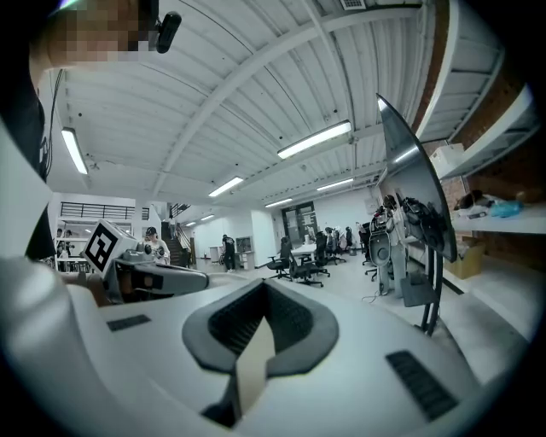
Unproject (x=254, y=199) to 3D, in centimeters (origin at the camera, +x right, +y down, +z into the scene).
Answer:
(-47.3, -69.7, 479.4)

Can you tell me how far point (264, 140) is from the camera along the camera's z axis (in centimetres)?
202.5

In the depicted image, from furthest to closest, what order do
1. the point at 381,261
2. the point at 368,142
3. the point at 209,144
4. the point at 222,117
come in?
1. the point at 368,142
2. the point at 209,144
3. the point at 222,117
4. the point at 381,261

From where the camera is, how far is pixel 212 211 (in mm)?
4662

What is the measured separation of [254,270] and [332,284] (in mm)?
2675

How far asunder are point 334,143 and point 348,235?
346.8 cm

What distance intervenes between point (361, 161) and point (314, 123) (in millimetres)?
2333

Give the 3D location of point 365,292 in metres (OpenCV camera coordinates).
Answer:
(1.557, 1.181, 1.573)

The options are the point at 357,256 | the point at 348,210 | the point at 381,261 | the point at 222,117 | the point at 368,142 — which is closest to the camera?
the point at 381,261

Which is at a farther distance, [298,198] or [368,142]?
[298,198]

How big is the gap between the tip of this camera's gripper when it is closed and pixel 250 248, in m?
4.584

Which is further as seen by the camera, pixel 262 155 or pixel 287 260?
pixel 287 260

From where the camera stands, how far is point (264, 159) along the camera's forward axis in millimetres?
2564

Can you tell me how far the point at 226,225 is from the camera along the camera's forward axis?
4.728 meters

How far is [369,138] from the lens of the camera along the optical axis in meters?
2.026

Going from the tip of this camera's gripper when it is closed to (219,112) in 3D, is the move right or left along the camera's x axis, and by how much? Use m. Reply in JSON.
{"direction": "left", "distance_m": 0.613}

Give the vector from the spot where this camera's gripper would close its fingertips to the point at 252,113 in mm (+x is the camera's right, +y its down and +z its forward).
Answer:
(-184, -1467, 1344)

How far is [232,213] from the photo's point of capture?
4.733 metres

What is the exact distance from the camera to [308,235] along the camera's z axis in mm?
3801

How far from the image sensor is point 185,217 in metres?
4.820

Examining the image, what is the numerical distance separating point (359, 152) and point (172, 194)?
5.151m

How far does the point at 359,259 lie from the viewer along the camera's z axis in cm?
340.0

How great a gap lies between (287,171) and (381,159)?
2.898 m

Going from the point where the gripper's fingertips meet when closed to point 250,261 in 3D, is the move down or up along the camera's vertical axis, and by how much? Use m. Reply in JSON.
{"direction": "down", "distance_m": 1.506}

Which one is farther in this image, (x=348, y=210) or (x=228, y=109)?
(x=348, y=210)

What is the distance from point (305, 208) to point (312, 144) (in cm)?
298.9

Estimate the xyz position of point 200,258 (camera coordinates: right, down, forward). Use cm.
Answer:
(-279.6, 168.8, 488.8)
